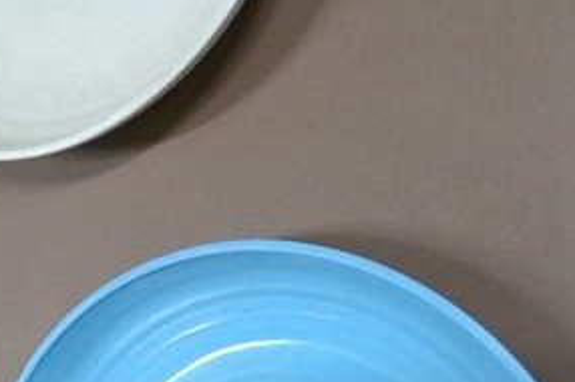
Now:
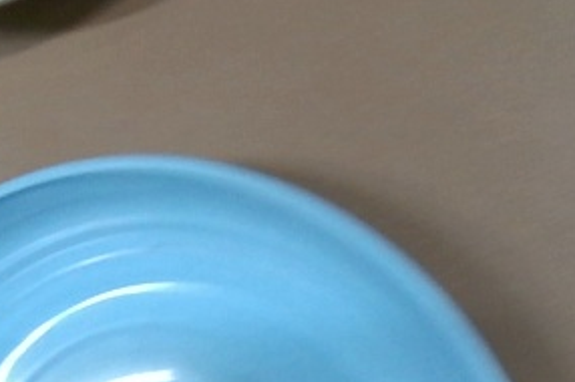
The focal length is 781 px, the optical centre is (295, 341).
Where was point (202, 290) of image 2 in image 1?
[288, 343]
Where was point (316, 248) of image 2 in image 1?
[379, 297]
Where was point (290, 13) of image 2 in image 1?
[336, 104]
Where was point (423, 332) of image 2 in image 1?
[477, 359]
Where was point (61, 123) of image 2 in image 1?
[160, 218]
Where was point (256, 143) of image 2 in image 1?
[320, 215]
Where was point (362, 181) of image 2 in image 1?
[413, 236]
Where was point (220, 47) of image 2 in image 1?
[282, 140]
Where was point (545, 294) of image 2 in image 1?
out of view
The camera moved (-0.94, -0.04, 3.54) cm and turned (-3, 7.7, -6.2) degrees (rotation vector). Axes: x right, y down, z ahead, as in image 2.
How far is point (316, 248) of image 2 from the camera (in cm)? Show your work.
In image 1: (379, 297)
Lens distortion: small
Without the rotation = (379, 297) rotated by (3, -7.7, 6.2) degrees = (280, 260)
Parallax in x = 280 - 316 = -36 px
Pixels from centre = 280 - 295 = -15 px
Depth = (focal length · move right - pixels from centre · move ahead) / parallax = (781 · (-0.94) - (-15) · 3.54) / (-36) = (-734.14 - (-53.1)) / (-36) = -681.04 / (-36) = 18.9 cm
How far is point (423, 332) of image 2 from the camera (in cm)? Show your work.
In image 1: (477, 359)
Lens distortion: small
Without the rotation = (477, 359) rotated by (3, -7.7, 6.2) degrees = (368, 332)
Parallax in x = 368 - 423 = -55 px
Pixels from centre = 368 - 295 = 73 px
Depth = (focal length · move right - pixels from centre · move ahead) / parallax = (781 · (-0.94) - 73 · 3.54) / (-55) = (-734.14 - 258.42) / (-55) = -992.56 / (-55) = 18.0 cm
